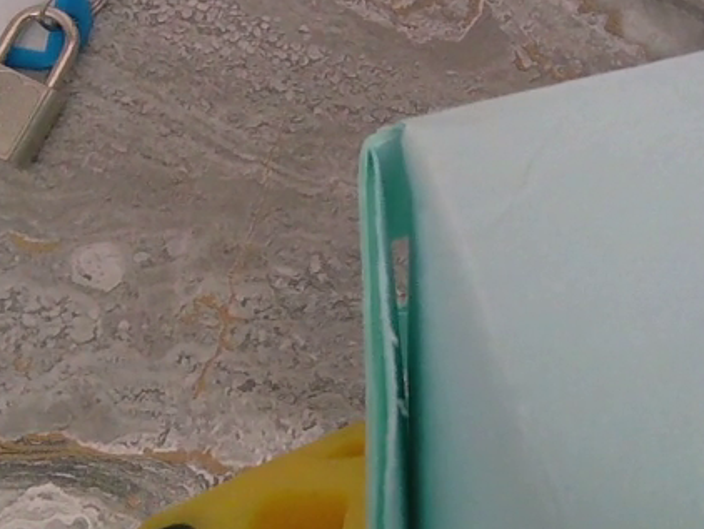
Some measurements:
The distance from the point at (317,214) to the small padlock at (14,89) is 6.6 cm.
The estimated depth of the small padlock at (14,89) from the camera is 13.5 cm.
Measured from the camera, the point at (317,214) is 14.5 cm away.
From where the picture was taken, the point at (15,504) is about 13.9 cm away.
